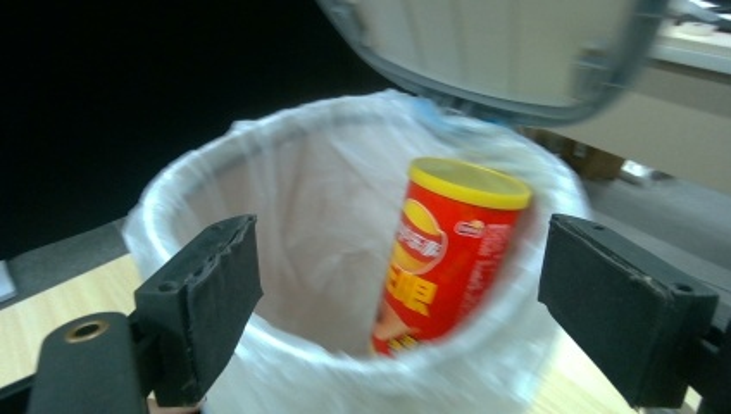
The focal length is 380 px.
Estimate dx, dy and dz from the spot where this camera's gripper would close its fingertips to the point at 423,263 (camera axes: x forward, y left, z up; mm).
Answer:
(111, -26, -27)

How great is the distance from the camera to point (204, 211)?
0.711 feet

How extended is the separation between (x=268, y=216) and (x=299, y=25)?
110.0 cm

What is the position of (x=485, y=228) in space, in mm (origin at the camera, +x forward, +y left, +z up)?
(205, -66, -12)

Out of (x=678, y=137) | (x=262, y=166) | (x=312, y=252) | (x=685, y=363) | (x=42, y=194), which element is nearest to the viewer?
(x=685, y=363)

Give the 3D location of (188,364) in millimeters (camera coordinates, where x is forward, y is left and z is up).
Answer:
(64, 30, -27)

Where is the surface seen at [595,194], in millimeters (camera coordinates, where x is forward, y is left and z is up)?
(1693, -1049, 57)

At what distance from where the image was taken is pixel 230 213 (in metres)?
0.239

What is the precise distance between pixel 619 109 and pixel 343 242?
135.7 centimetres

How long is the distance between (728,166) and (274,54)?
56.94 inches

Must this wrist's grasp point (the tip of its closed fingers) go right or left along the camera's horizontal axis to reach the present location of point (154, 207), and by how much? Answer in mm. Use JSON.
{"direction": "left", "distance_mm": 111}

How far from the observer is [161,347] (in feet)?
0.205

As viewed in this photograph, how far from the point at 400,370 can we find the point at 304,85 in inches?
50.47

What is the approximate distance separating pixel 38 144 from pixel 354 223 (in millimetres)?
1032

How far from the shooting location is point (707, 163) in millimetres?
1174

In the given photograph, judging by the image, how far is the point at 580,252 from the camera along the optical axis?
0.078 m

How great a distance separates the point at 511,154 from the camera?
0.233 m

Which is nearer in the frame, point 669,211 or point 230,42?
point 230,42

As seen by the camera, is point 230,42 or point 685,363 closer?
point 685,363

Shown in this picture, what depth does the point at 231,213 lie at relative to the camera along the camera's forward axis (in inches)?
9.44

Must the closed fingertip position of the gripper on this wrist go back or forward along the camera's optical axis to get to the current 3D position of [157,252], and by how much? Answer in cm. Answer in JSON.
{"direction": "forward", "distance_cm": 4.9}

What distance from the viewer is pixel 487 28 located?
206 millimetres

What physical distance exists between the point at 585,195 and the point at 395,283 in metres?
1.741

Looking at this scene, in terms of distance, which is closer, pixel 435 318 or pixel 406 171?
pixel 435 318

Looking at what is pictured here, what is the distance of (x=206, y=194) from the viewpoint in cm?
21.7

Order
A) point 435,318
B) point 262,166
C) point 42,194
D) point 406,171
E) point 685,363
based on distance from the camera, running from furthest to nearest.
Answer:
point 42,194
point 406,171
point 262,166
point 435,318
point 685,363

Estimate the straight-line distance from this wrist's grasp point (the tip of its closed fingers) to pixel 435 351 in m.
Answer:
0.044
